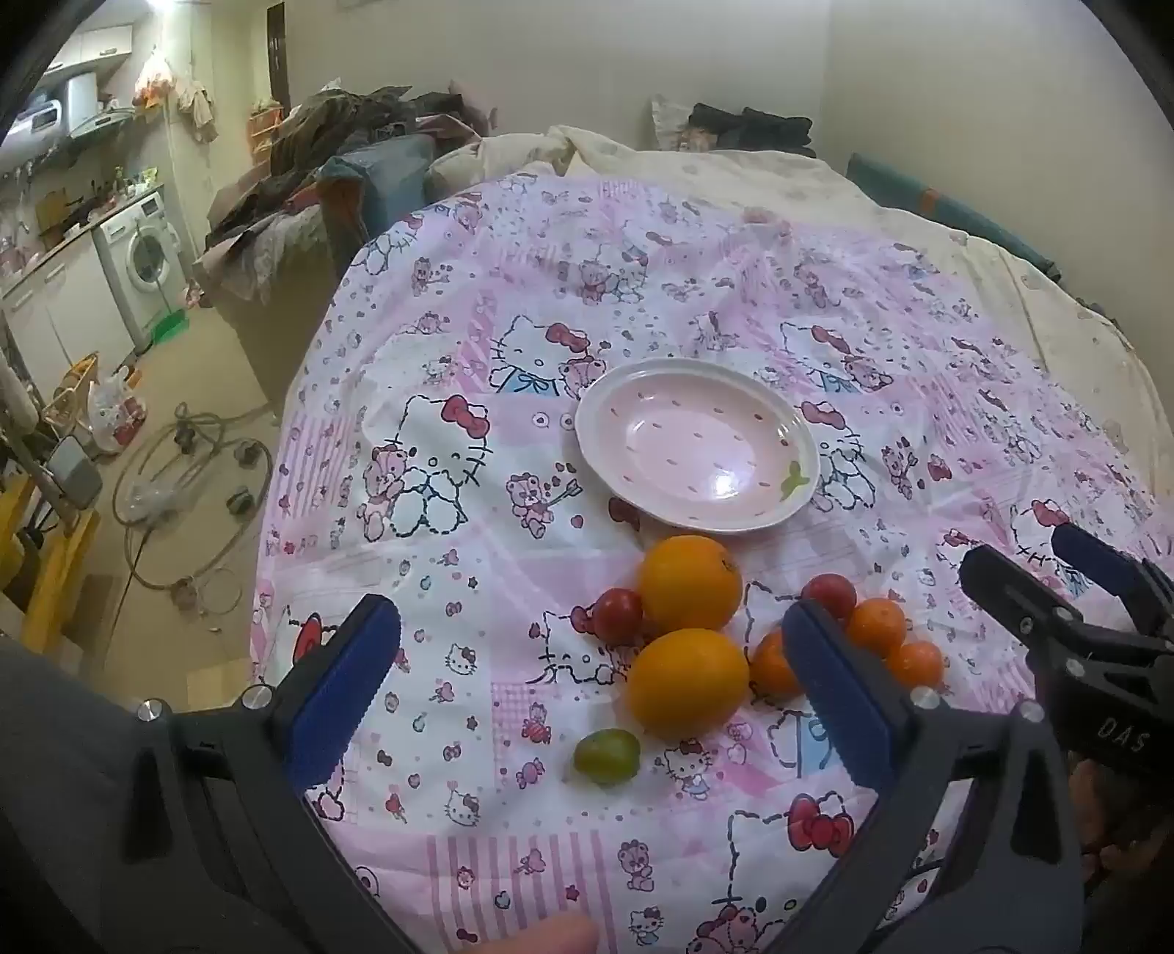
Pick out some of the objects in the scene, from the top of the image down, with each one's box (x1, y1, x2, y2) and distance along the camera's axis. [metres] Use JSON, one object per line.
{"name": "pile of clothes", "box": [206, 86, 492, 249], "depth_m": 0.573}
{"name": "white plastic bag", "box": [651, 94, 693, 152], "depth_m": 1.244}
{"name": "black folded cloth", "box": [688, 103, 816, 158], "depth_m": 1.181}
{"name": "pink plate", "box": [575, 359, 820, 534], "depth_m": 0.372}
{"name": "large orange fruit", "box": [638, 536, 742, 633], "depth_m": 0.233}
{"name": "large orange fruit", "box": [846, 597, 906, 659], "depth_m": 0.228}
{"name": "large orange fruit", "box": [750, 627, 801, 699], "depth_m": 0.219}
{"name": "large orange fruit", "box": [626, 629, 749, 743], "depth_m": 0.190}
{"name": "large orange fruit", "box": [886, 641, 944, 690], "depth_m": 0.198}
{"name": "green fruit", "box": [574, 728, 641, 786], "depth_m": 0.181}

